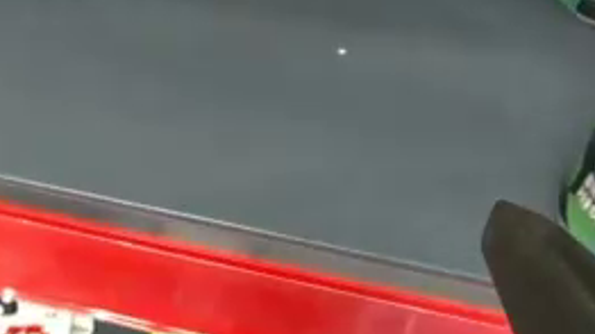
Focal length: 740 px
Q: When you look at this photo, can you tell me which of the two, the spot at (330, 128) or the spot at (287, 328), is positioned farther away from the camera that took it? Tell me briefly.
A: The spot at (330, 128) is the farther one.
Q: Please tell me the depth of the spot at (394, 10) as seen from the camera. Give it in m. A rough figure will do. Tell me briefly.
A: Somewhere near 0.39 m.
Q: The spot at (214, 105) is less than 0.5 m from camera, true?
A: Yes
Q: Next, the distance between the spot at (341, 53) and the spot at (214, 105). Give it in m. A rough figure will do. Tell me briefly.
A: My estimate is 0.07 m.
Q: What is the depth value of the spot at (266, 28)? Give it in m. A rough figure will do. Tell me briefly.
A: The spot at (266, 28) sits about 0.37 m away.
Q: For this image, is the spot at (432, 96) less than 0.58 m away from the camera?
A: Yes
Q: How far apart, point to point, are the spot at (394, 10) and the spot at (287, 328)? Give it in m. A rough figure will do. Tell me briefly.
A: Around 0.18 m, point to point.
